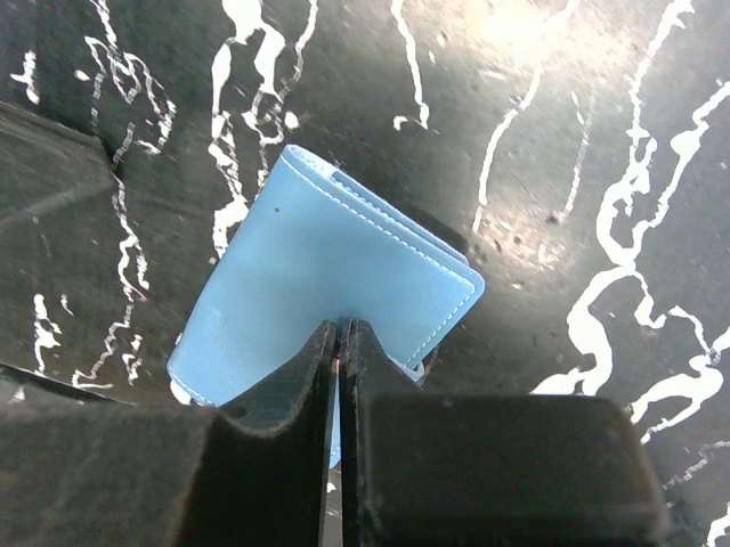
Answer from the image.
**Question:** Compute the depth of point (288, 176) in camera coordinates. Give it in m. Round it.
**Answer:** It's 0.13 metres away.

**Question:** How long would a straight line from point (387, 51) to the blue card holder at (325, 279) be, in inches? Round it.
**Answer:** Close to 3 inches.

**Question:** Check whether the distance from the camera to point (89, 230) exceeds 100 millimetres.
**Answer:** yes

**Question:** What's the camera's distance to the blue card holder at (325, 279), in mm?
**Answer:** Depth: 146 millimetres.

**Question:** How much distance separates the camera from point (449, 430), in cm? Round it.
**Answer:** Close to 3 centimetres.

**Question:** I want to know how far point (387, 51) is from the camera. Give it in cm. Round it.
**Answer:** Maybe 13 centimetres.

